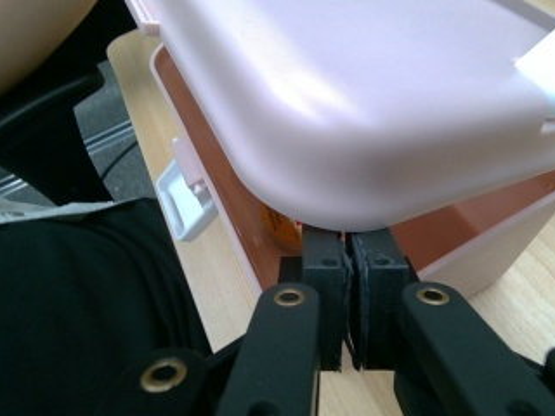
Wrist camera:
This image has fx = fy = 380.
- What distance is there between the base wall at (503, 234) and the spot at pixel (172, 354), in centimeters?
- 14.0 centimeters
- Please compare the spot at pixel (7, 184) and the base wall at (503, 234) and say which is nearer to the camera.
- the base wall at (503, 234)
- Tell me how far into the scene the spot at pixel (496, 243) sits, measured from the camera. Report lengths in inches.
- 6.1 inches
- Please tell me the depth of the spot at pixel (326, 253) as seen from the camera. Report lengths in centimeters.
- 8.3 centimeters
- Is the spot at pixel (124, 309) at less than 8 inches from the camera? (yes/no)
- no
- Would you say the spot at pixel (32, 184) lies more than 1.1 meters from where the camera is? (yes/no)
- no
